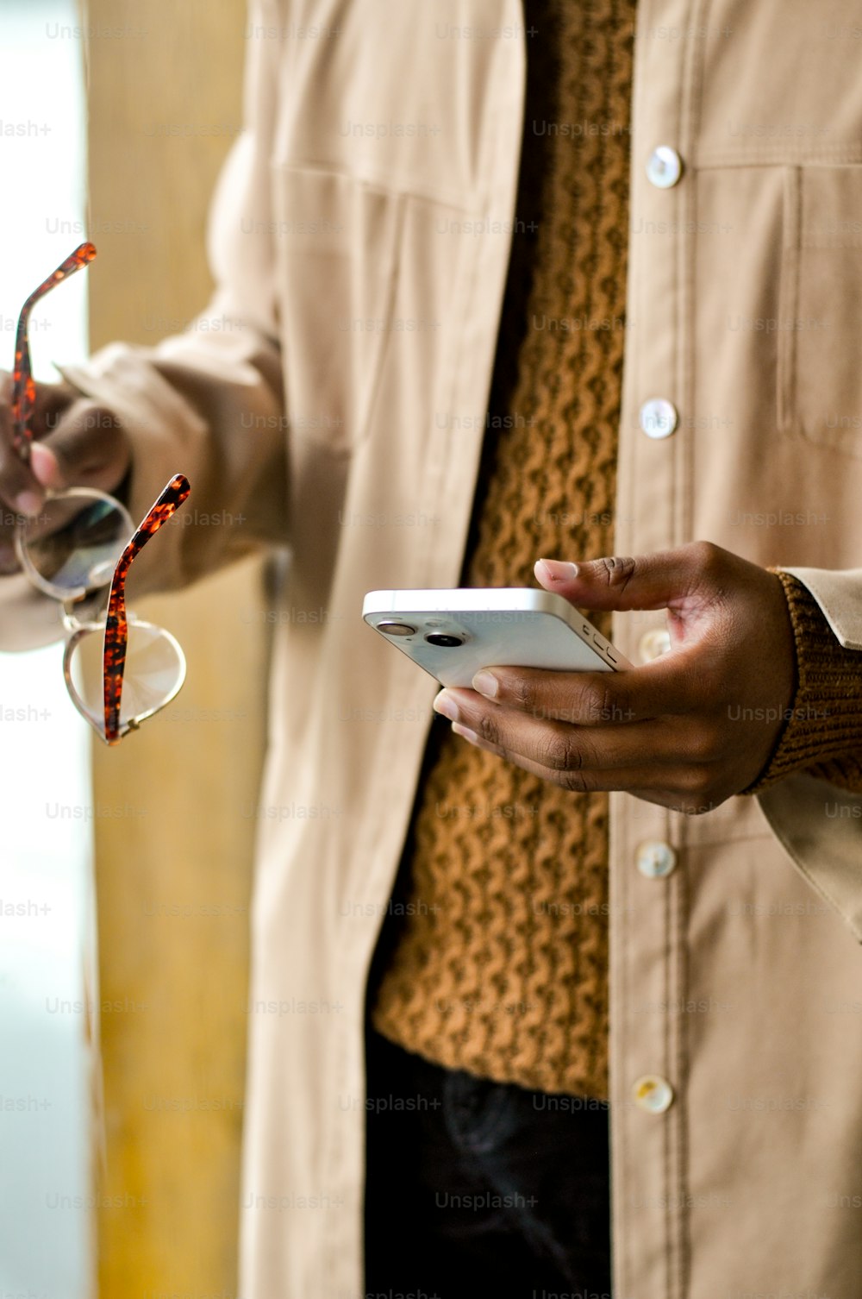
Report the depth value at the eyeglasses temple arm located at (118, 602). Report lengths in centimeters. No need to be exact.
71 centimeters
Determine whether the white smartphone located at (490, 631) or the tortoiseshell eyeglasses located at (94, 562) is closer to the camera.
the white smartphone
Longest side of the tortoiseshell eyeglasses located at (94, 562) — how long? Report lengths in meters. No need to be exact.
0.20 meters
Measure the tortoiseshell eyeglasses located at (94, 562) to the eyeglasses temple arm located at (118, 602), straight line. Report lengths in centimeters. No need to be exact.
11 centimeters
